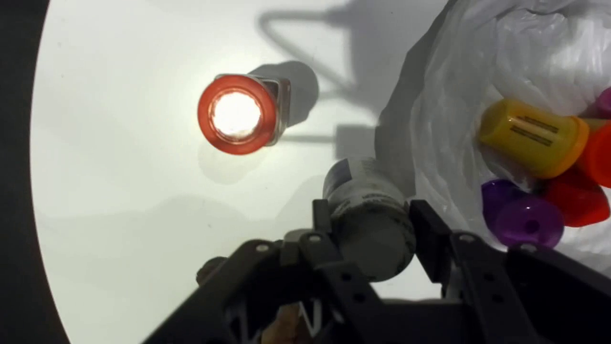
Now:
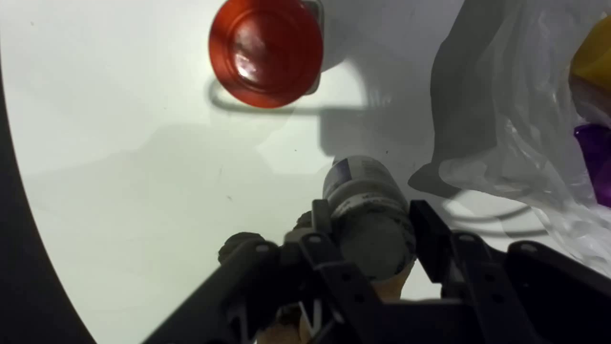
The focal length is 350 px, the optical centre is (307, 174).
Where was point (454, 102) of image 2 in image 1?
[394, 156]
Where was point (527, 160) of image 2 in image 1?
[437, 204]
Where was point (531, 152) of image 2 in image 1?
[439, 198]
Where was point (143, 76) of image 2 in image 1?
[145, 122]
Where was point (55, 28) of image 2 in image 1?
[78, 82]
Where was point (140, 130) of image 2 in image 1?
[137, 165]
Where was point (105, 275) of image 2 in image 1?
[91, 292]
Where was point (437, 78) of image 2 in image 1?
[379, 137]
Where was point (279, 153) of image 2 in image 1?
[252, 190]
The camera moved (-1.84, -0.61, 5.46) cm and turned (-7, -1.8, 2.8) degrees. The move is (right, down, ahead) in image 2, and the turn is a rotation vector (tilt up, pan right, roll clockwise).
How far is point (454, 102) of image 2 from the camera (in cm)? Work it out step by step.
Same point in image 1: (394, 156)
Lens distortion: small
With the camera's turn undone = (394, 156) rotated by (7, 1.8, -2.8) degrees = (405, 108)
Disparity in x = 405 − 454 = -49 px
Pixels from centre = 405 − 307 = 98 px
Depth = (focal length × move right − pixels from centre × move ahead) / disparity = (350 × (-1.84) − 98 × 5.46) / (-49) = (-644 − 535.08) / (-49) = -1179.08 / (-49) = 24.1 cm
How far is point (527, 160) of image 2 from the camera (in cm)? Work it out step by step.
Same point in image 1: (437, 204)
Lens distortion: small
With the camera's turn undone = (437, 204) rotated by (7, 1.8, -2.8) degrees = (450, 155)
Disparity in x = 450 − 527 = -77 px
Pixels from centre = 450 − 307 = 143 px
Depth = (focal length × move right − pixels from centre × move ahead) / disparity = (350 × (-1.84) − 143 × 5.46) / (-77) = (-644 − 780.78) / (-77) = -1424.78 / (-77) = 18.5 cm
